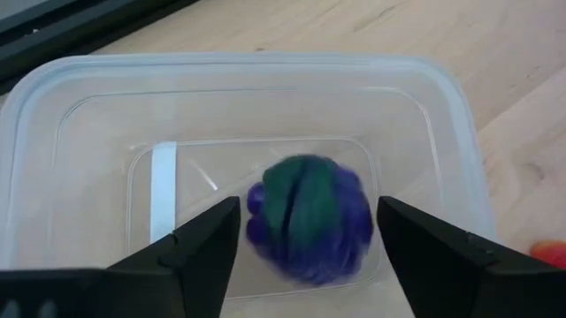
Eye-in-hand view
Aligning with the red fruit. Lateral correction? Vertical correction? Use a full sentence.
The lateral and vertical move bringing the gripper in line with the red fruit is 0.135 m to the right and 0.045 m down.
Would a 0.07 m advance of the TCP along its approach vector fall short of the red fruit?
no
